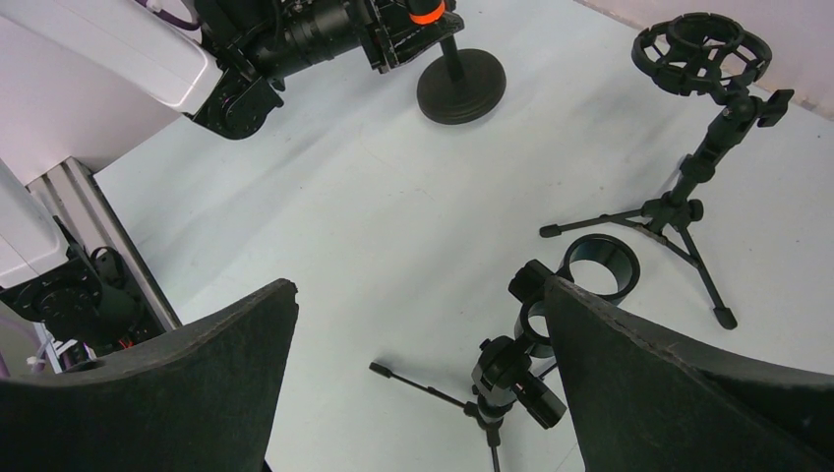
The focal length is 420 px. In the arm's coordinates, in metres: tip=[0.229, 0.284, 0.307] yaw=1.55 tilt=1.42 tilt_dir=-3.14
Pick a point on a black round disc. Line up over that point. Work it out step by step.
Black round disc: pixel (455, 102)
Going straight down, the gripper lands at: (463, 405)
Error right in the picture ~ 0.010 m
Error up in the picture ~ 0.330 m
Picture right, in the arm's axes = (cos(yaw), sin(yaw)) = (cos(1.55), sin(1.55)) = (0.021, 1.000)
Picture up, in the arm's axes = (-sin(yaw), cos(yaw)) = (-1.000, 0.021)
Move = error right * picture right + error up * picture up = 0.010 * (0.021, 1.000) + 0.330 * (-1.000, 0.021) = (-0.330, 0.017) m
Target = tip + move = (0.229, 0.284) + (-0.330, 0.017) = (-0.101, 0.301) m
Length of the move = sqrt((-0.330)**2 + 0.017**2) = 0.330 m
Lined up already (within 0.02 m)? 0.330 >= 0.02, so no
